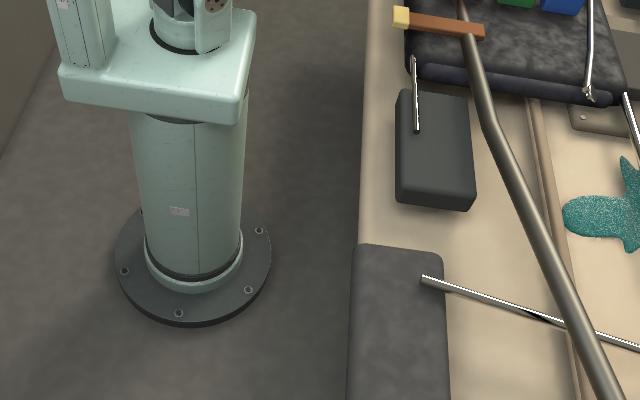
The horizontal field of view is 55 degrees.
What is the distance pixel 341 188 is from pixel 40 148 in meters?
1.05

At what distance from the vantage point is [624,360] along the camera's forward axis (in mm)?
1422

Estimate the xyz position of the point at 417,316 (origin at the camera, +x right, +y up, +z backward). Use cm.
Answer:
(21.2, -25.3, -133.4)

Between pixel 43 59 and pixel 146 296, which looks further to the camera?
pixel 43 59

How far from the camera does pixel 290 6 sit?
2736 mm

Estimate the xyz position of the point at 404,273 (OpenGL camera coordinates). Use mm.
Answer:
(192, -167, -1391)

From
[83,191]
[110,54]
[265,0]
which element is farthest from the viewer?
[265,0]

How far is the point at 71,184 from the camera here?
6.685ft

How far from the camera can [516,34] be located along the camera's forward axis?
6.224 feet

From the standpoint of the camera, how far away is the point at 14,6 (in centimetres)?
199.7

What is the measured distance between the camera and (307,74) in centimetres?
250.0

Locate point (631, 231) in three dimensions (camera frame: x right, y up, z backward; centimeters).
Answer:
(83.0, -8.4, -163.4)

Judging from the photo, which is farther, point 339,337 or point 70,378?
point 339,337

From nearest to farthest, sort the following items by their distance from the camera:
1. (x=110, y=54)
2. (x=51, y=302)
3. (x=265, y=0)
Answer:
(x=110, y=54)
(x=51, y=302)
(x=265, y=0)

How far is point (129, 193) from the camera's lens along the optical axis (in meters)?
2.05

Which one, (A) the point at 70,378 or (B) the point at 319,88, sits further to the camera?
(B) the point at 319,88

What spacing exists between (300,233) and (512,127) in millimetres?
754

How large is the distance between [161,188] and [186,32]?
399 mm

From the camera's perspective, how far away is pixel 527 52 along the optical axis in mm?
1853

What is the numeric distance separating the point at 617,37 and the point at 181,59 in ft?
4.86

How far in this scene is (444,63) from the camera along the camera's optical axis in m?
1.80

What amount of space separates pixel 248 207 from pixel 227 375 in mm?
554

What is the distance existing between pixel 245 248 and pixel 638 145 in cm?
119.0
